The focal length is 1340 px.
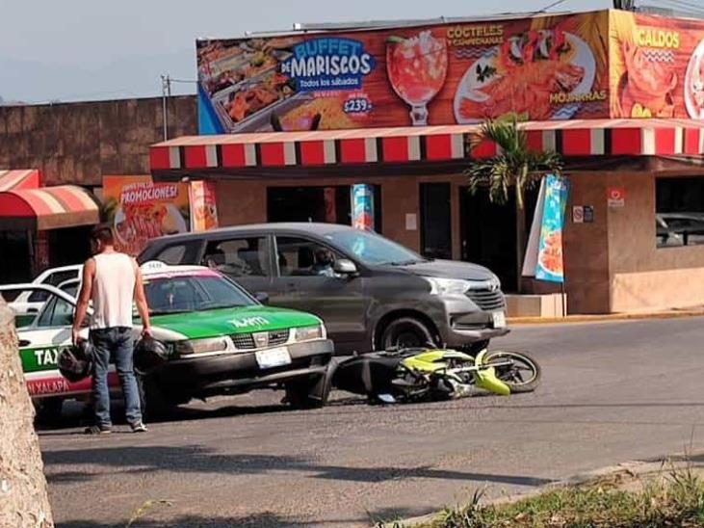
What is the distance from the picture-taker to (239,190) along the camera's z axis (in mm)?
28642

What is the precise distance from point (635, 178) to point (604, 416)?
15.2 meters

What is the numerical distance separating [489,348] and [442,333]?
3215mm

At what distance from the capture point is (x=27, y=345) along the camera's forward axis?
12.2 metres

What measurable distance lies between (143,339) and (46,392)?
121cm

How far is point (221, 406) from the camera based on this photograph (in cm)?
1385

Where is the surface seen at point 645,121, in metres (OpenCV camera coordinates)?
(5.35, -2.59, 24.44)

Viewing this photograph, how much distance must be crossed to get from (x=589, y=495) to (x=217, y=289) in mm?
6747

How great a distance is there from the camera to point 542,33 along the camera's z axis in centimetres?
2520

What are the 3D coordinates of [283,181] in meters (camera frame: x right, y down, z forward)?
(-1.42, -1.71, 27.86)

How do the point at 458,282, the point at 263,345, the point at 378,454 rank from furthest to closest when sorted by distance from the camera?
1. the point at 458,282
2. the point at 263,345
3. the point at 378,454

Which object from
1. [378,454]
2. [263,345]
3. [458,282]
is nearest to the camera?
[378,454]

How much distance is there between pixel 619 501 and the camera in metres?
7.14

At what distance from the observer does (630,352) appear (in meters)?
16.7

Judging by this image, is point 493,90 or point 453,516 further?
point 493,90

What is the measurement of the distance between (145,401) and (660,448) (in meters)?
4.90

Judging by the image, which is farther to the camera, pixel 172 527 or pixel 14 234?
pixel 14 234

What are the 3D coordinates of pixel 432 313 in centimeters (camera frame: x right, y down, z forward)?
(88, 54, 1463)

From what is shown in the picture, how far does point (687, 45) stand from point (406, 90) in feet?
18.3

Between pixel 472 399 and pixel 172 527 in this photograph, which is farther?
pixel 472 399

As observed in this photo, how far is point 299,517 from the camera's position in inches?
303

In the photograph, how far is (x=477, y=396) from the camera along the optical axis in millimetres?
12694

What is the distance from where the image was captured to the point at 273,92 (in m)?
27.9
